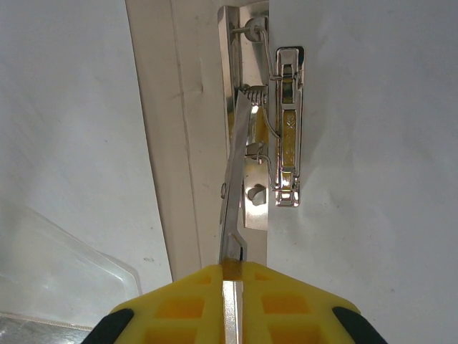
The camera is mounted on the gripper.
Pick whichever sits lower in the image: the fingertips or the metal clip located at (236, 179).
The fingertips.
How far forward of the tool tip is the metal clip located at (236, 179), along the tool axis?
2.5 centimeters.
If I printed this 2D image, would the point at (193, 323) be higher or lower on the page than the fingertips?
Lower.
